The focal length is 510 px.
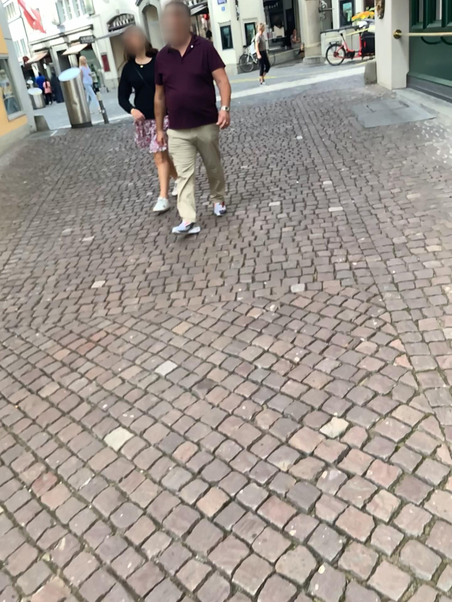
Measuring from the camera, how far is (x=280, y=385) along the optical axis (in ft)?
7.46

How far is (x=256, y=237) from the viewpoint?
3869 millimetres

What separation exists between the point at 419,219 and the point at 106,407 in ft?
8.32

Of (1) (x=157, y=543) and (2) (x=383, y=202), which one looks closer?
(1) (x=157, y=543)

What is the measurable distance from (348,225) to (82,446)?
8.24 feet

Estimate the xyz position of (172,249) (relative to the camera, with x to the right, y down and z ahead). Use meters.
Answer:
(-0.42, -0.36, 4.01)

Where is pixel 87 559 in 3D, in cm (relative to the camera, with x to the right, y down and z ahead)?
(-46, 89, 170)

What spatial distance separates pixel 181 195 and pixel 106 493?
319 cm

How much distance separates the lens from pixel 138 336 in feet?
9.53

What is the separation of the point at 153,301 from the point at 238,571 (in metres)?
1.97

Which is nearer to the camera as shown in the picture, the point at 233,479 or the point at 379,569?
the point at 379,569

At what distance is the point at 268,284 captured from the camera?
3.15 m

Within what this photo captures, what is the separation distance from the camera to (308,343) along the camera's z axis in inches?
99.1

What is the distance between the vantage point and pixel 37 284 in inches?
154

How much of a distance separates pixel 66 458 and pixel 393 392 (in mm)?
1398

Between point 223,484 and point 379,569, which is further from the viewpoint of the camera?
point 223,484

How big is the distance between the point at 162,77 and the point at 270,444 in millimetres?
3352

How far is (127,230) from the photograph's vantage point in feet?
15.1

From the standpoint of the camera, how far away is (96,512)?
185cm

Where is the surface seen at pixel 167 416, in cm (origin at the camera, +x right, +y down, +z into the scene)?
(-26, 54, 224)

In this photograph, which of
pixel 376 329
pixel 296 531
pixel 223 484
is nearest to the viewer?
pixel 296 531

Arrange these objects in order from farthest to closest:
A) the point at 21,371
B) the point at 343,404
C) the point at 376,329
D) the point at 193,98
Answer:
the point at 193,98 → the point at 21,371 → the point at 376,329 → the point at 343,404

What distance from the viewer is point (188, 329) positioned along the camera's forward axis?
2.87 m
